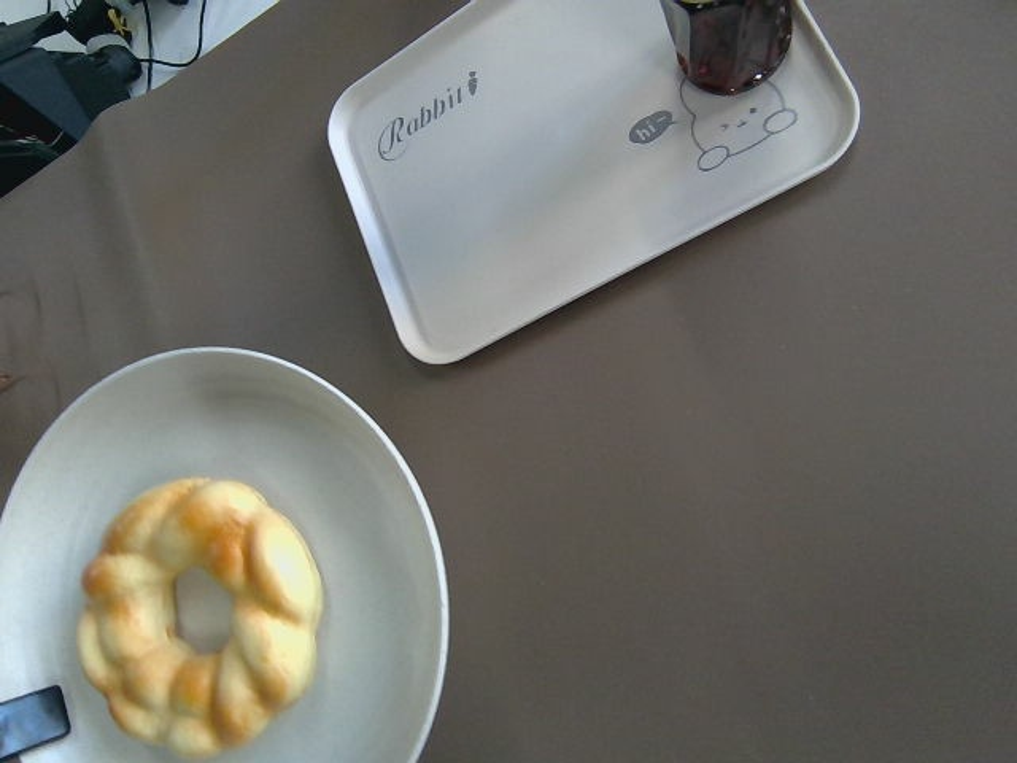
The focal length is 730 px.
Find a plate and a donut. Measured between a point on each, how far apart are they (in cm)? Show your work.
Plate: pixel (216, 412), depth: about 25.4 cm
Donut: pixel (178, 698), depth: about 24.5 cm
Difference in the image plane: about 9.6 cm
Depth difference = 25.4 - 24.5 = 0.9 cm
Distance = sqrt(difference in the image plane^2 + depth difference^2) = sqrt(9.6^2 + 0.9^2) = 9.6 cm
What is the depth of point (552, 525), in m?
0.452
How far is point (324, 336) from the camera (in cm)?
52.9
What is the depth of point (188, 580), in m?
0.258
